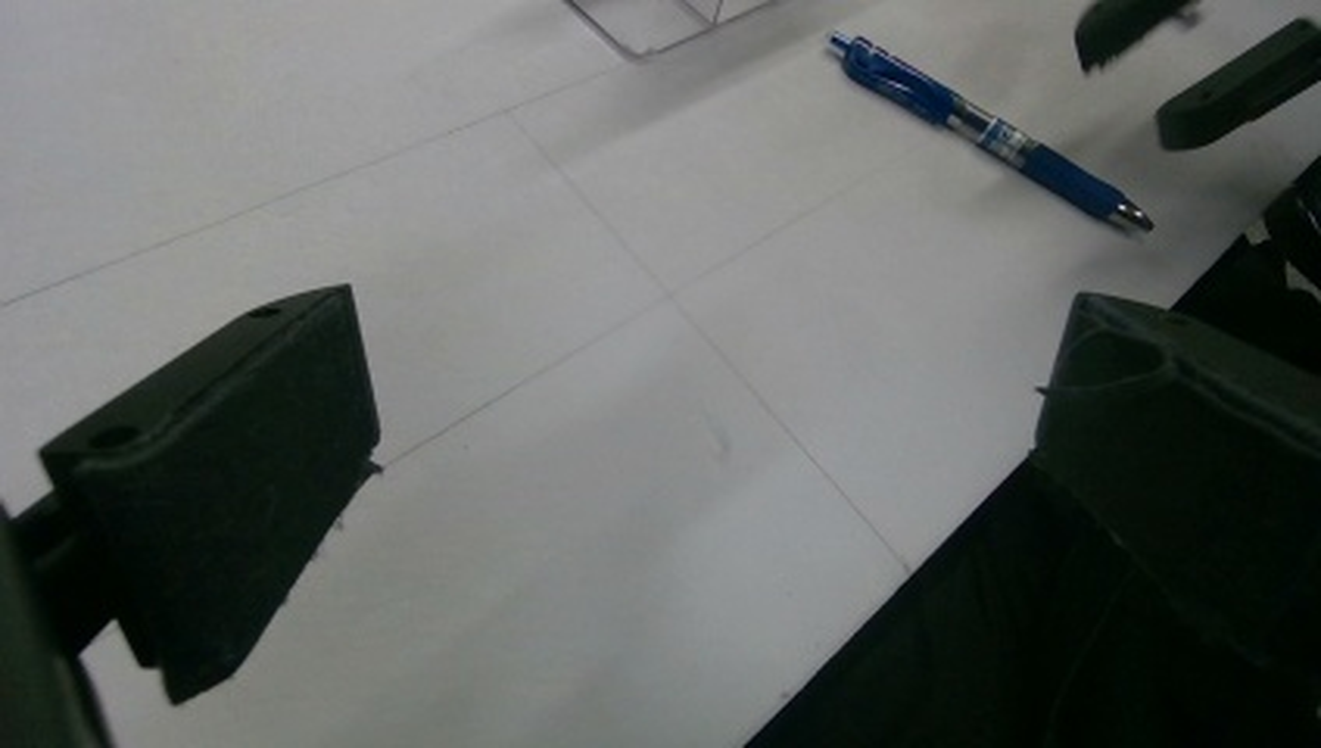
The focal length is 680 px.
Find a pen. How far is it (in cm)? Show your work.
Position in the image: (873, 67)
Endpoints: (831, 43), (1150, 225)
Apparent span = sqrt((1150 - 831)^2 + (225 - 43)^2) = 367 px
True span: about 14.9 cm
Depth = focal length * true span / apparent span = 680 * 14.9 / 367 = 27.6 cm
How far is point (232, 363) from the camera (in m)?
0.07
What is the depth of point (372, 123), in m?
0.22
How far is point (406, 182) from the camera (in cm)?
21.5
